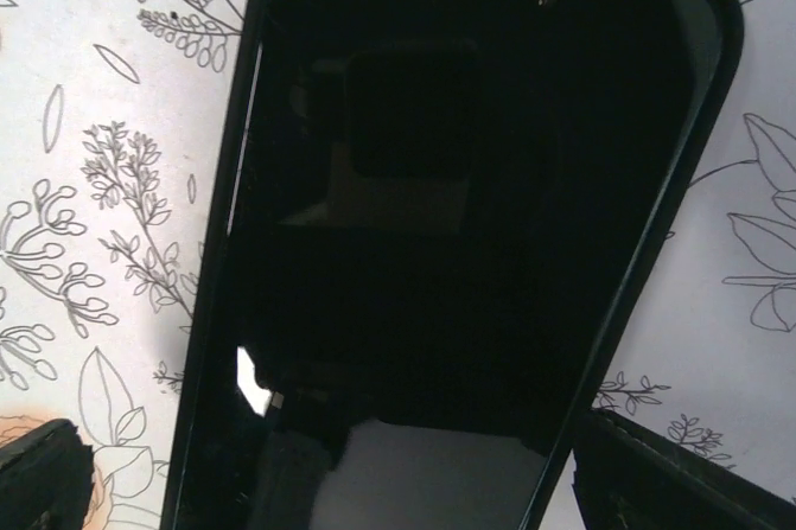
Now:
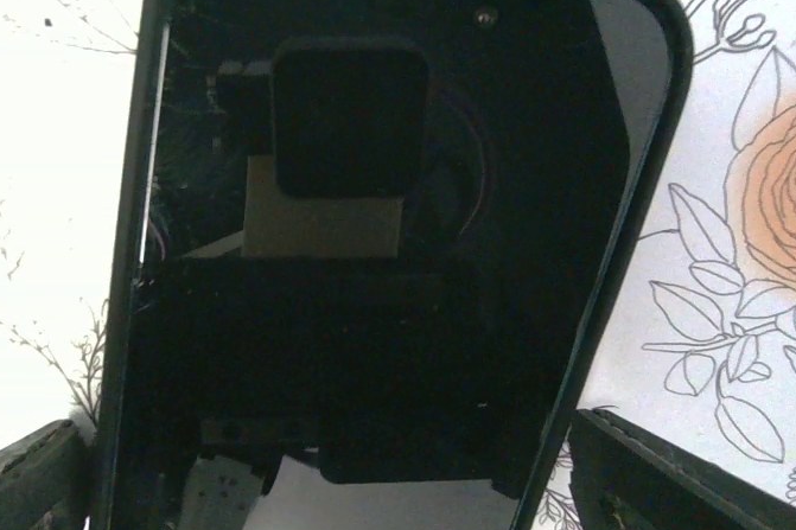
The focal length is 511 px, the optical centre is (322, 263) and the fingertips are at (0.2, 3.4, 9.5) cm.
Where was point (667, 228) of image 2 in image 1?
[744, 159]
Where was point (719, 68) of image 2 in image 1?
out of view
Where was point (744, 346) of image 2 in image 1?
out of view
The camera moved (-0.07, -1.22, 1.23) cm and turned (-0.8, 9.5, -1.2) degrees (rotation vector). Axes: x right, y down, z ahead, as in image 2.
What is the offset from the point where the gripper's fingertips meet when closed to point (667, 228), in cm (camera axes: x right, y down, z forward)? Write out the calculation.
In image 1: (744, 159)
Lens distortion: small
With the camera's turn undone = (744, 159) rotated by (0.8, -9.5, 1.2) degrees = (620, 170)
Parallax in y = 170 - 228 = -58 px
Pixels from centre = 170 - 263 = -93 px
Depth = (focal length * move down - pixels from centre * move ahead) / parallax = (511 * (-1.22) - (-93) * 1.23) / (-58) = (-623.42 - (-114.39)) / (-58) = -509.03 / (-58) = 8.8 cm
Right of the camera = (x - centre x) * depth / focal length = (667 - 322) * 8.8 / 511 = 5.9 cm
Down from the camera = (y - centre y) * depth / focal length = (228 - 263) * 8.8 / 511 = -0.6 cm
Offset = (right, down, depth) - fingertips = (5.9, -0.6, 8.8) - (0.2, 3.4, 9.5) = (5.7, -4.0, -0.7) cm
Between the fingers? no
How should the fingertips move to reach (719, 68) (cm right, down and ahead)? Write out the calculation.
In image 1: out of view, so can't triangulate
Depth by eye ~ 8.1 cm
Right of the camera = (x - centre x) * depth / focal length = (719 - 322) * 8.1 / 511 = 6.3 cm
Down from the camera = (y - centre y) * depth / focal length = (68 - 263) * 8.1 / 511 = -3.1 cm
Offset = (right, down, depth) - fingertips = (6.3, -3.1, 8.1) - (0.2, 3.4, 9.5) = (6.1, -6.5, -1.4) cm
Between the fingers? no
